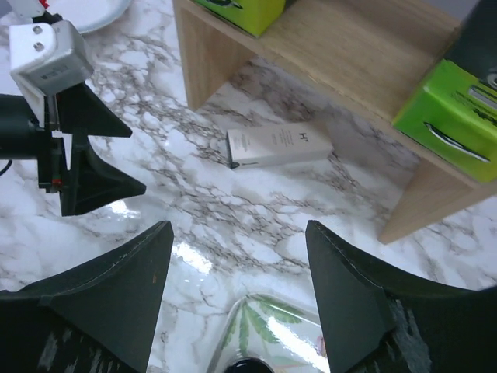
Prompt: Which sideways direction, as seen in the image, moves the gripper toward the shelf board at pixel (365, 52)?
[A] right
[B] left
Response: [A]

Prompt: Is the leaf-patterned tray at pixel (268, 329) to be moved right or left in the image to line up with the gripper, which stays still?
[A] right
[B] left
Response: [B]

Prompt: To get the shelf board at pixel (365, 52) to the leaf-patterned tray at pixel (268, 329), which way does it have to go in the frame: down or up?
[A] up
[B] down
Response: [B]

